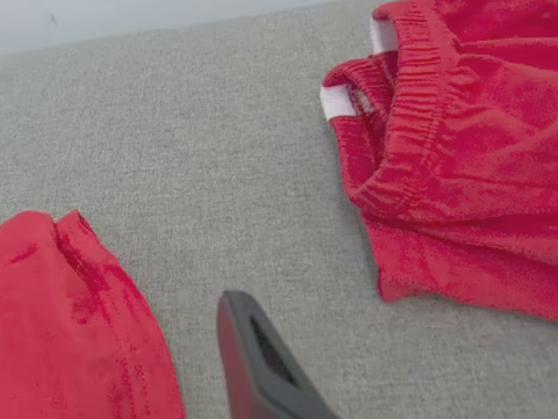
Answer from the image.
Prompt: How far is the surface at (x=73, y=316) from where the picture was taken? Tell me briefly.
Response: Its depth is about 20.9 cm.

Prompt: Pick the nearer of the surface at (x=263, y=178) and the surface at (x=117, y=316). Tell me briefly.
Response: Going with the surface at (x=117, y=316).

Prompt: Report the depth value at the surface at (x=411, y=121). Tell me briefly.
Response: Close to 22.8 cm.

